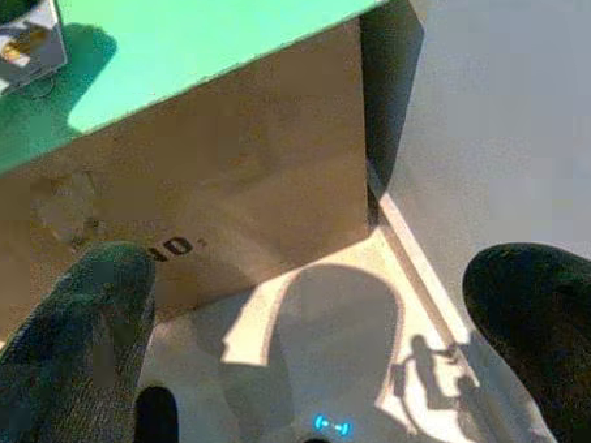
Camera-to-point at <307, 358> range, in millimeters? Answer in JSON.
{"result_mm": 720}
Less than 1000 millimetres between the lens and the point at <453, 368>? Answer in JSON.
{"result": true}
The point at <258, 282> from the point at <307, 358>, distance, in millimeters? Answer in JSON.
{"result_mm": 128}
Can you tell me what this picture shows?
Two dark gripper fingers reach toward a brown box-like object with a green top, beside a pale wall and a sunlit floor with shadows across it.
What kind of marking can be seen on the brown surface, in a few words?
Dark printed lettering
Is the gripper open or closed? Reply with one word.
Open
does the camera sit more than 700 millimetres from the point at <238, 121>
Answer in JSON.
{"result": false}
